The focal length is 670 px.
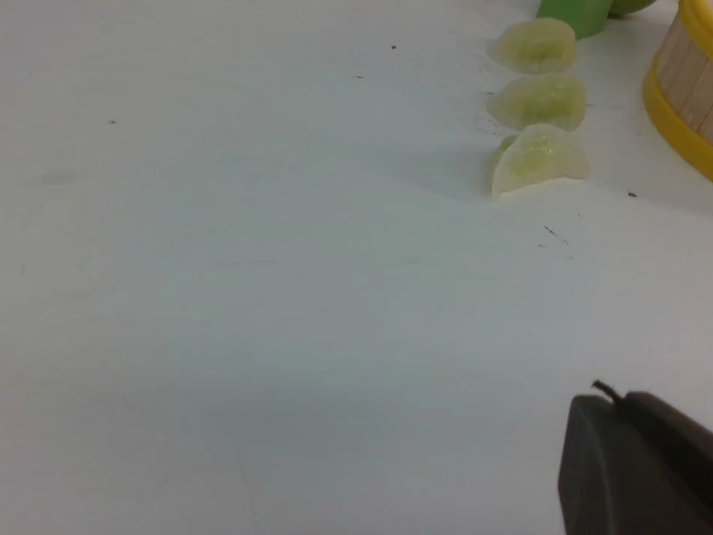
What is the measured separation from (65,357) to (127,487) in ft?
0.182

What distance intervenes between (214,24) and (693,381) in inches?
12.86

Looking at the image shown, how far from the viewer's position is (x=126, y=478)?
202 millimetres

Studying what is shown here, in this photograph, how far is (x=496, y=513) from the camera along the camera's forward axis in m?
0.209

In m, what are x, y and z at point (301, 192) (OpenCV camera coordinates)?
(-0.025, -0.035, 0.309)

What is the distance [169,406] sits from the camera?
8.69 inches

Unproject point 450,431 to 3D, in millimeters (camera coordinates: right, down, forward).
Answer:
(32, 56, 228)

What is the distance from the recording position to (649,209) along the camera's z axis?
333 millimetres

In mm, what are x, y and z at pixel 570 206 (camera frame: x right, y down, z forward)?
(104, -29, 326)

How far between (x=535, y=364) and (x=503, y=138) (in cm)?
15.2

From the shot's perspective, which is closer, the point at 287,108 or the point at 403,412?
the point at 403,412

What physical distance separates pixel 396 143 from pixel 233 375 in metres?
0.166

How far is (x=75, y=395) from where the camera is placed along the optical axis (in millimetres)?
219

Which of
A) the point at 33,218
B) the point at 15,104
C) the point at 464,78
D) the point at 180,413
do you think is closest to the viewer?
the point at 180,413

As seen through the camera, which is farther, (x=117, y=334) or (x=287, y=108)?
(x=287, y=108)

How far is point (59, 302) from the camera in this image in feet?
0.806

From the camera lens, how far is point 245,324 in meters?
0.249

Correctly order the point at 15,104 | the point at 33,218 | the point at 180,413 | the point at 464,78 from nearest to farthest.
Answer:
the point at 180,413, the point at 33,218, the point at 15,104, the point at 464,78

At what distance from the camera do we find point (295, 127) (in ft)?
1.133

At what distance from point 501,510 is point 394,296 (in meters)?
0.093

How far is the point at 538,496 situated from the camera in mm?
215

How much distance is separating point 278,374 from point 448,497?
7.1 cm

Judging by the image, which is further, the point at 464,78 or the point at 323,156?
the point at 464,78
